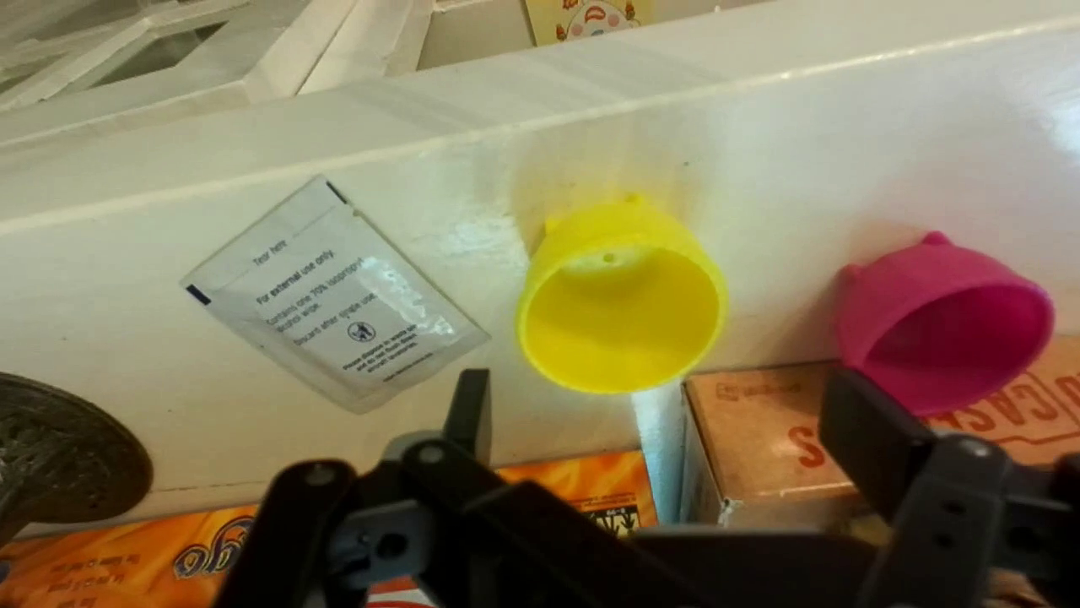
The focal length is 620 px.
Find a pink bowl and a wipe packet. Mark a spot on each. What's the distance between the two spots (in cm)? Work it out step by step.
Pink bowl: pixel (936, 321), depth ≈ 21.1 cm
Wipe packet: pixel (338, 295), depth ≈ 19.7 cm
Offset across the image ≈ 19.9 cm
Depth offset = 21.1 - 19.7 = 1.4 cm
Distance = √(offset across the image² + depth offset²) = √(19.9² + 1.4²) = 19.9 cm
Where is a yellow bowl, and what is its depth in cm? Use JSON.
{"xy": [619, 313], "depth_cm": 19.8}
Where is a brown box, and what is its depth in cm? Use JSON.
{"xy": [759, 423], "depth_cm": 21.6}
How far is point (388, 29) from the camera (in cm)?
38.7
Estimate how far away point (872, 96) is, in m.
0.17
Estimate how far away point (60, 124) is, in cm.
27.1
